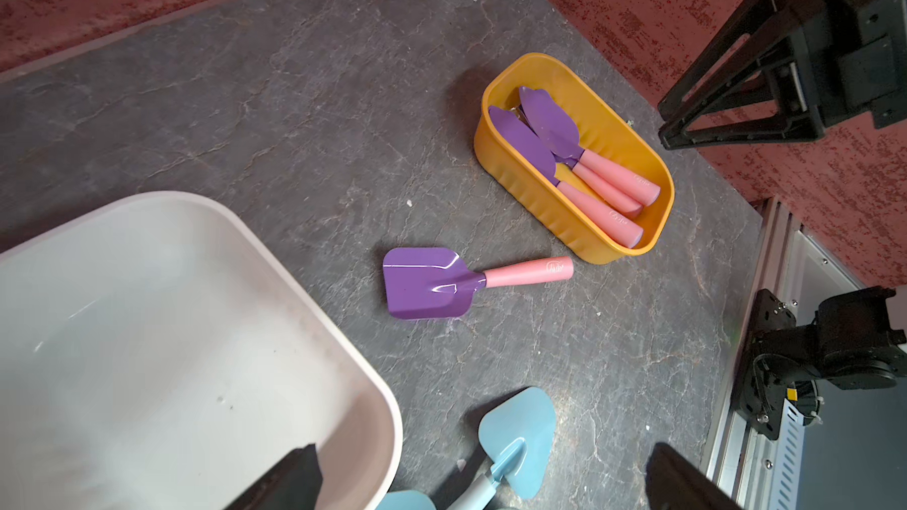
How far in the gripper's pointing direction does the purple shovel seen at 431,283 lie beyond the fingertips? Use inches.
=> About 9.0 inches.
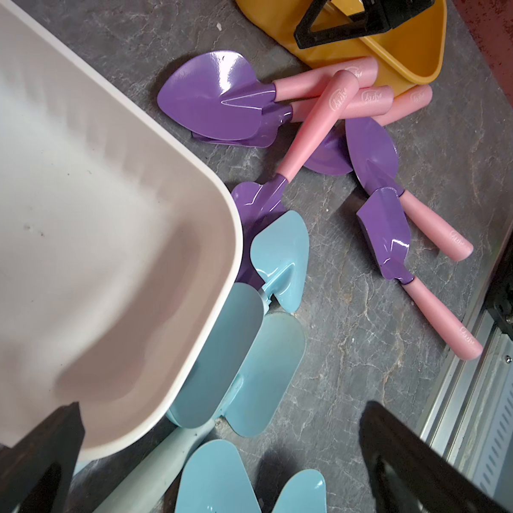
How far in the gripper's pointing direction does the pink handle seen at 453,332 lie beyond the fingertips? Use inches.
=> About 7.1 inches.
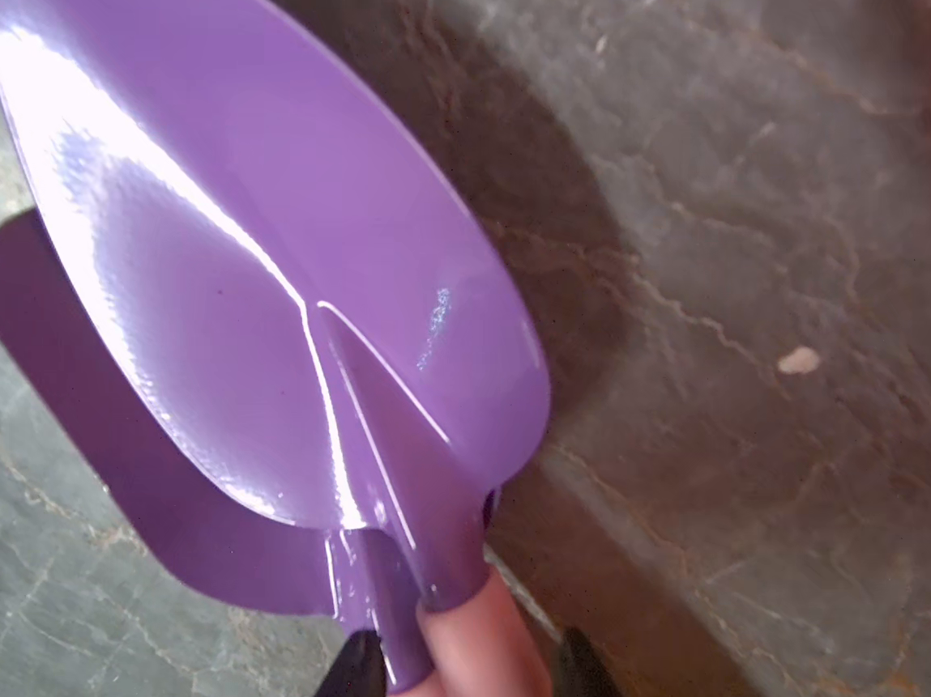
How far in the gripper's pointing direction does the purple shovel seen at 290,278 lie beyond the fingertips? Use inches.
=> About 0.9 inches.
